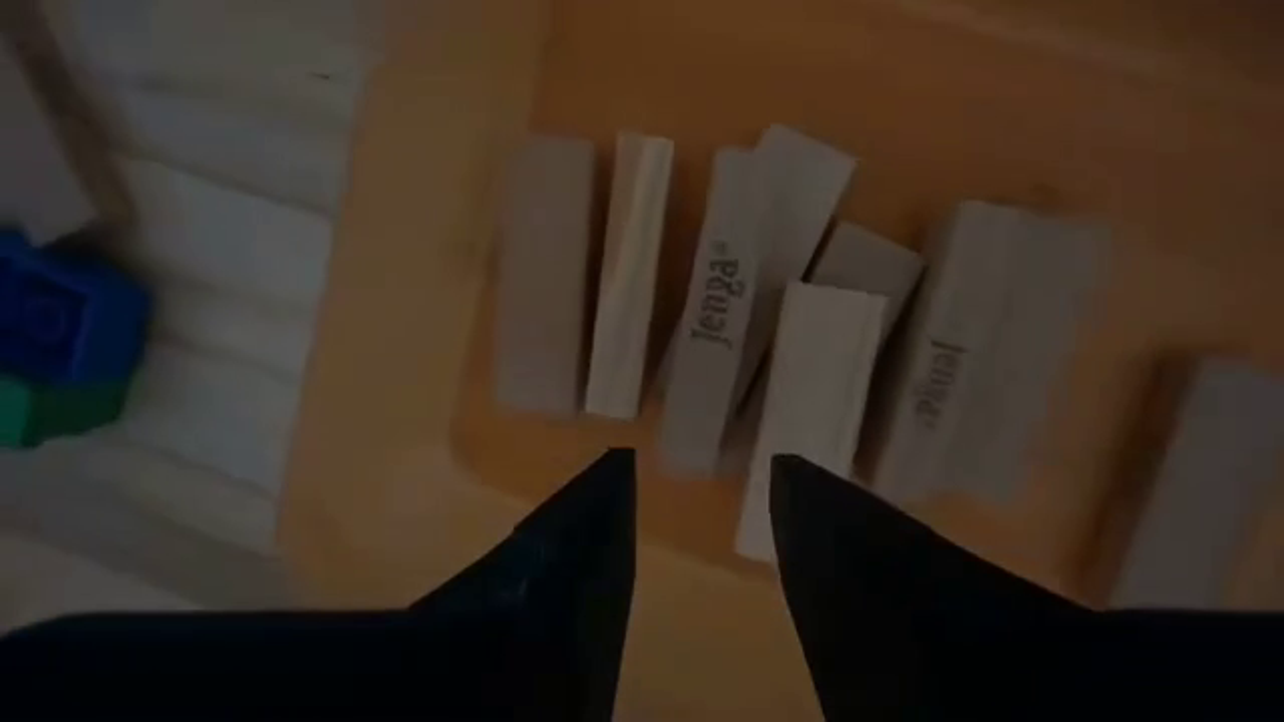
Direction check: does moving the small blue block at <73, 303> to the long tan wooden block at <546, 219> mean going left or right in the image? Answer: right
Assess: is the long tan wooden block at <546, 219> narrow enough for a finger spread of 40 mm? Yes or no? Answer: yes
